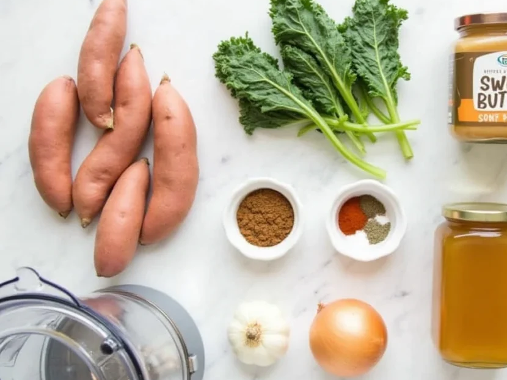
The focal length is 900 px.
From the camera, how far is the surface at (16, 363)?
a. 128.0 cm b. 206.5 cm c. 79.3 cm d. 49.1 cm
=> c
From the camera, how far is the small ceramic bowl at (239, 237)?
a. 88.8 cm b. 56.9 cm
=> a
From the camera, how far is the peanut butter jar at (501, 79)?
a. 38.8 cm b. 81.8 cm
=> b
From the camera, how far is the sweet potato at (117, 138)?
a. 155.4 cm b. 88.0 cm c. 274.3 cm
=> b
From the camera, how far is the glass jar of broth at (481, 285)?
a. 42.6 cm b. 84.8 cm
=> b
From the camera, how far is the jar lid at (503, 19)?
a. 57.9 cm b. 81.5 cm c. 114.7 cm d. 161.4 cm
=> b
